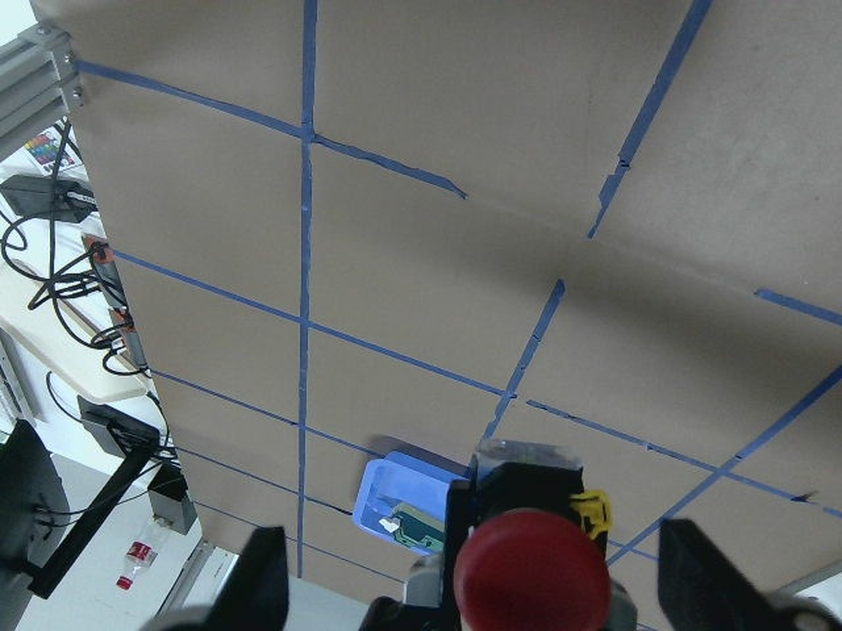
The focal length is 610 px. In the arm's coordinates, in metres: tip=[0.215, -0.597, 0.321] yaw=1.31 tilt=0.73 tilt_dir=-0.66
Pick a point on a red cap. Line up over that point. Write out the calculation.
Red cap: pixel (530, 572)
Where the gripper would land: (611, 57)
Error right in the picture ≈ 0.017 m, after correcting for the viewing angle (in raw pixels, the point is left of the landing spot)
Error up in the picture ≈ 0.001 m
Picture right, in the arm's axes = (cos(yaw), sin(yaw)) = (cos(1.31), sin(1.31)) = (0.258, 0.966)
Picture up, in the arm's axes = (-sin(yaw), cos(yaw)) = (-0.966, 0.258)
Move = error right × picture right + error up × picture up = 0.017 × (0.258, 0.966) + 0.001 × (-0.966, 0.258) = (0.003, 0.017) m
Goal = tip + move = (0.215, -0.597) + (0.003, 0.017) = (0.218, -0.580) m
Length of the move = √(0.003² + 0.017²) = 0.017 m
Lined up before moving (within 0.02 m)? 0.017 < 0.02, so yes
